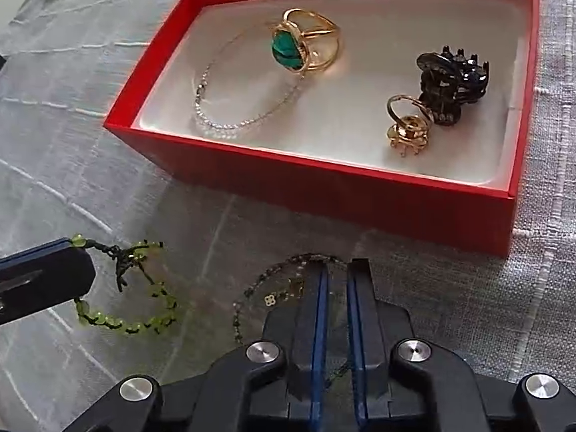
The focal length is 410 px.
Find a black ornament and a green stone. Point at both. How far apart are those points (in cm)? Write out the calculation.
Black ornament: at (453, 81), depth ≈ 12.5 cm
Green stone: at (282, 45), depth ≈ 15.5 cm
Offset in the image plane ≈ 6.2 cm
Depth offset = 15.5 − 12.5 = 3.0 cm
Distance = √(offset in the image plane² + depth offset²) = √(6.2² + 3.0²) = 6.9 cm
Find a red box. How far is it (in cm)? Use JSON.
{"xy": [423, 207], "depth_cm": 12.0}
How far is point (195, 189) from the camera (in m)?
0.207
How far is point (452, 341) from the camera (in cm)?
13.6
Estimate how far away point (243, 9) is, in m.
0.197
